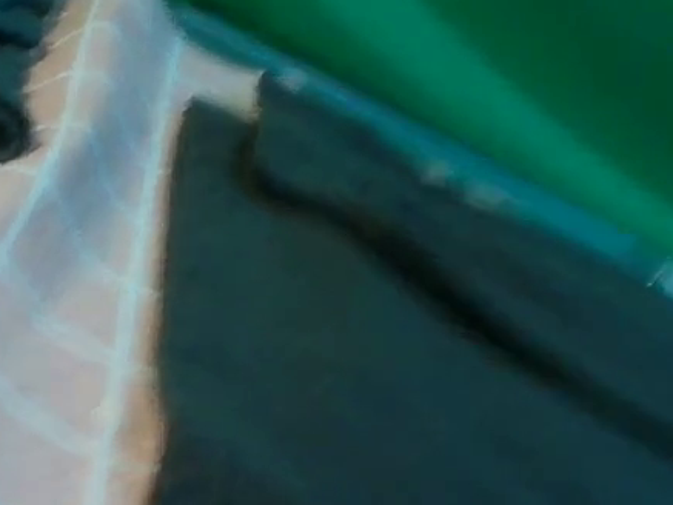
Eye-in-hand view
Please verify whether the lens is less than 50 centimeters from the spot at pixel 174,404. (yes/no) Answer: Yes
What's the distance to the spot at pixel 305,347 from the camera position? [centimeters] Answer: It's about 45.5 centimeters away.
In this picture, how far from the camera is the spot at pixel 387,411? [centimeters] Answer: That's 45.0 centimeters.
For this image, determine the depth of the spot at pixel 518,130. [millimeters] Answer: The camera is 670 millimeters from the spot at pixel 518,130.
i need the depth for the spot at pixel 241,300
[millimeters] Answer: It's 457 millimeters away.
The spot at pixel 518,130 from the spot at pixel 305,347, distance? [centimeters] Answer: Somewhere around 25.3 centimeters.
